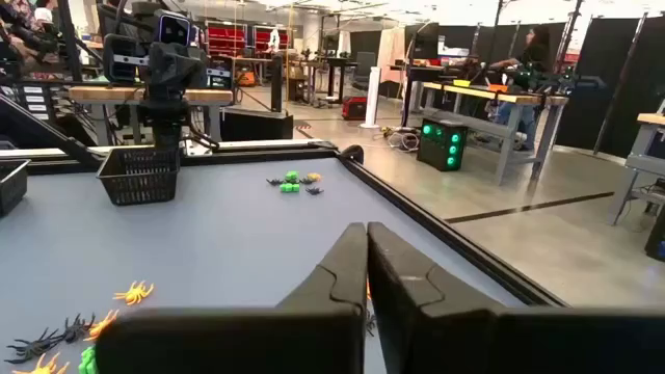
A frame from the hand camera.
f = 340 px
gripper-frame up/down to the black spider at (x=37, y=347): Down 160 millimetres
the black spider at (x=37, y=347) lateral position vs fingertips: Left 247 millimetres
the black spider at (x=37, y=347) distance from lens: 270 millimetres
